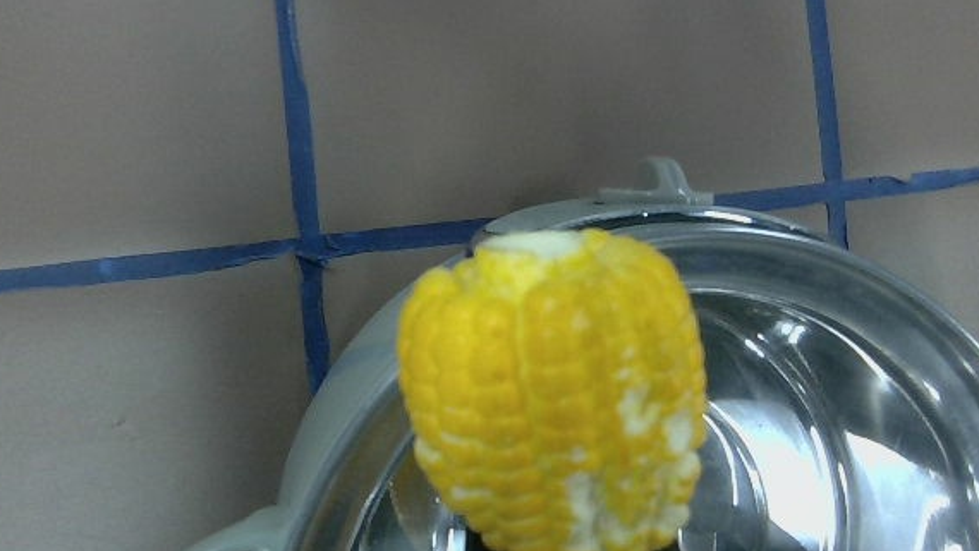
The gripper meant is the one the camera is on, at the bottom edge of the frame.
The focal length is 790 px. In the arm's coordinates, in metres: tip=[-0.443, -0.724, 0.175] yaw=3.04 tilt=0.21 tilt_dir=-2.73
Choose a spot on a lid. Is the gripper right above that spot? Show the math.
Lid: pixel (876, 462)
Going straight down, the gripper lands at: (562, 543)
Error right in the image ≈ 0.131 m
Error up in the image ≈ -0.014 m (as if seen from straight overhead; perspective puts the point's pixel above the landing spot)
Image right, in the arm's axes = (cos(yaw), sin(yaw)) = (cos(3.04), sin(3.04)) = (-0.995, 0.101)
Image up, in the arm's axes = (-sin(yaw), cos(yaw)) = (-0.101, -0.995)
Move = error right × image right + error up × image up = 0.131 × (-0.995, 0.101) + (-0.014) × (-0.101, -0.995) = (-0.129, 0.027) m
Goal = tip + move = (-0.443, -0.724) + (-0.129, 0.027) = (-0.572, -0.697) m
Length of the move = √((-0.129)² + 0.027²) = 0.132 m
Lined up (within 0.02 m)? 0.132 ≥ 0.02, so no
